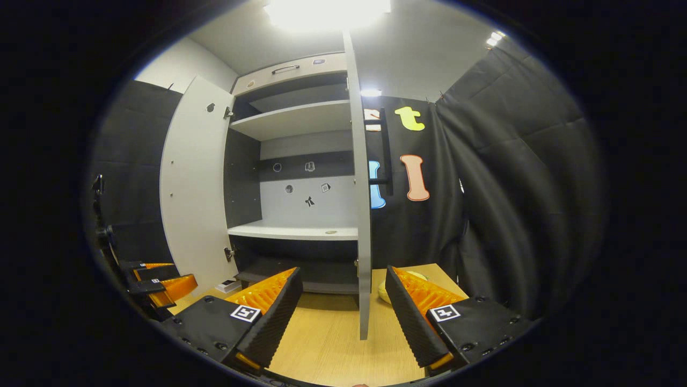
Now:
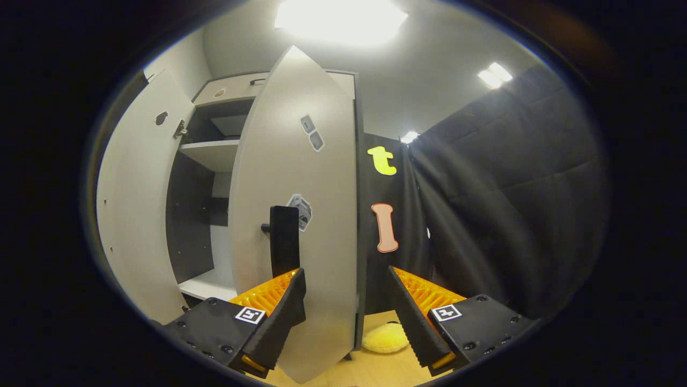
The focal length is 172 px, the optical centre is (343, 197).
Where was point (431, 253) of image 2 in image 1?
[463, 202]
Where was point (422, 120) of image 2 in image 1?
[443, 80]
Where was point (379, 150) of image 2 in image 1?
[406, 110]
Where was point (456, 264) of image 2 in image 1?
[487, 217]
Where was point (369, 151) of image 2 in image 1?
[396, 112]
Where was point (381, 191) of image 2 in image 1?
[410, 144]
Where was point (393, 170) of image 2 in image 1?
[421, 126]
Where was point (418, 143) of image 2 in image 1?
[443, 101]
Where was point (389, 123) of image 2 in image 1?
[412, 87]
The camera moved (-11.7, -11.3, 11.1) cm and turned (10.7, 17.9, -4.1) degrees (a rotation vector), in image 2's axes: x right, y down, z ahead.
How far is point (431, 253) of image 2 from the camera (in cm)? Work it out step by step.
In image 1: (463, 202)
Lens distortion: too large to triangulate
Depth ~ 96.8 cm
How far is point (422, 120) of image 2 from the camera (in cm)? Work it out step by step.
In image 1: (443, 80)
Lens distortion: too large to triangulate
Depth ~ 127.7 cm
